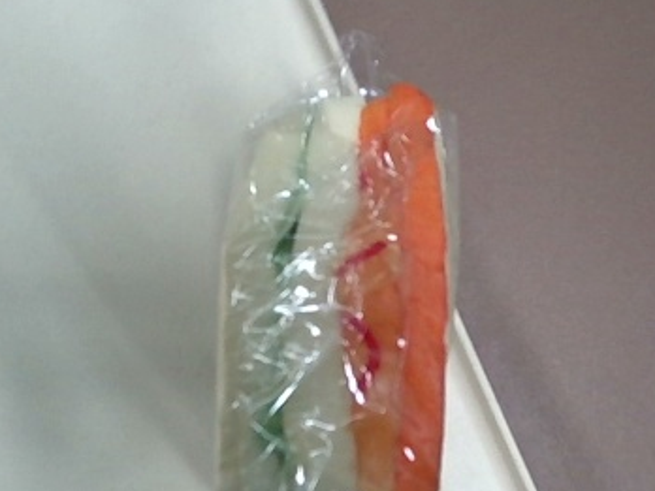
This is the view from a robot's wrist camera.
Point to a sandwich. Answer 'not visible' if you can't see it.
(339, 377)
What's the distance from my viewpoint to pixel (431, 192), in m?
0.137 m
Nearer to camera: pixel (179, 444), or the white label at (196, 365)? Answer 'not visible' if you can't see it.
not visible
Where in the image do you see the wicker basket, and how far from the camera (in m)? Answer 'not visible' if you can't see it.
not visible
